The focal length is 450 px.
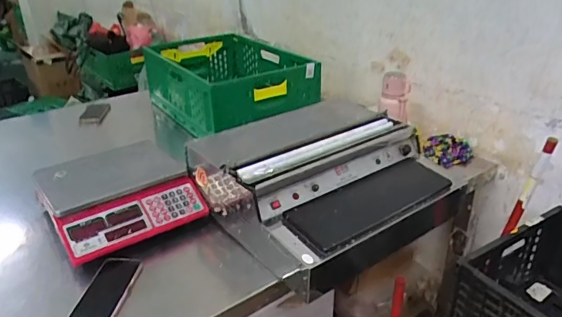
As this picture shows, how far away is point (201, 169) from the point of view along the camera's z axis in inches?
39.07

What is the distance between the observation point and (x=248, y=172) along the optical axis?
880mm

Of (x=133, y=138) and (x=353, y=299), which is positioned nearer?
(x=353, y=299)

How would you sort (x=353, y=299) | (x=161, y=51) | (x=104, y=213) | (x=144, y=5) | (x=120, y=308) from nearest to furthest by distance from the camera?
1. (x=120, y=308)
2. (x=104, y=213)
3. (x=353, y=299)
4. (x=161, y=51)
5. (x=144, y=5)

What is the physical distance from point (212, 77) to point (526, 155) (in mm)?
1075

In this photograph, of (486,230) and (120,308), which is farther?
(486,230)

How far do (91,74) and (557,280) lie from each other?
8.268 feet

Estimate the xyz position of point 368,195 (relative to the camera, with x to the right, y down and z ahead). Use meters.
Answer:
(0.181, 0.076, 0.938)

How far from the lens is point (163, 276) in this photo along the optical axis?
2.914 ft

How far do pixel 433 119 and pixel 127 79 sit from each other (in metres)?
1.77

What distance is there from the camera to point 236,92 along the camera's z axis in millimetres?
1227

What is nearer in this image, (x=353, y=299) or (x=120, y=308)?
(x=120, y=308)

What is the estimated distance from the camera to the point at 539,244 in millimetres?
1036

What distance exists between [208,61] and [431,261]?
3.345 ft

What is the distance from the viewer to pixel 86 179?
105.3 cm

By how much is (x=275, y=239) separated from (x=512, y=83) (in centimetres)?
69.8

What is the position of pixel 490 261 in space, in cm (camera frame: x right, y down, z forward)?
(42.9, 21.1, 92.7)

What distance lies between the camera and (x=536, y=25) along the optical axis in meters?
1.07

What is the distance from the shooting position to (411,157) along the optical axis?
3.367 feet

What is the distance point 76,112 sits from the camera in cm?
164.1

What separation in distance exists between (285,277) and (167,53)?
3.467ft

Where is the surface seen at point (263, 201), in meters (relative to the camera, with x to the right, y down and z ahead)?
(-0.033, 0.082, 0.864)

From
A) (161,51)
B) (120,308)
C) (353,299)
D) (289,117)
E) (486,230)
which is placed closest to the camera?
(120,308)
